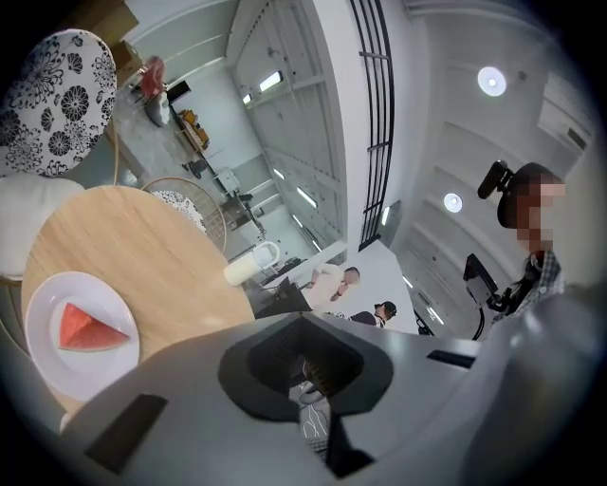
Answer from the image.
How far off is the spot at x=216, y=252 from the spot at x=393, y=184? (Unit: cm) The Euclidean distance from the spot at x=393, y=184 to the spot at x=216, y=252 measures 378.7 centimeters.
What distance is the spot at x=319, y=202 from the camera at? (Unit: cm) From the lens, the spot at x=319, y=202 is about 388.9 centimeters away.
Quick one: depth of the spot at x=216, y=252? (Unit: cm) The spot at x=216, y=252 sits 49.2 centimeters from the camera.
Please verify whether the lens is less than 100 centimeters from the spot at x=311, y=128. No.
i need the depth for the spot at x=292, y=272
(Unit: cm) The camera sees the spot at x=292, y=272 at a depth of 328.5 centimeters.
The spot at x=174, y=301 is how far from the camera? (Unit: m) The spot at x=174, y=301 appears at a camera distance of 0.215 meters.
